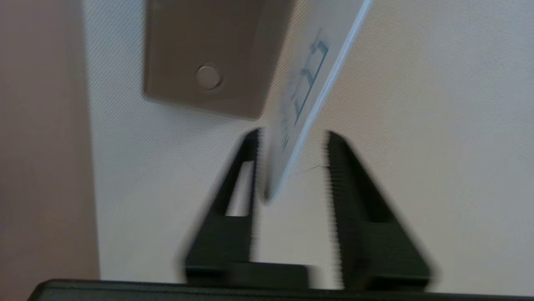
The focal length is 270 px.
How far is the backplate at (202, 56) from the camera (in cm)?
16.0
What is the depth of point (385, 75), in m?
0.17
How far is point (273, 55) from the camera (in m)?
0.16
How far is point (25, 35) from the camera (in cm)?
20.1
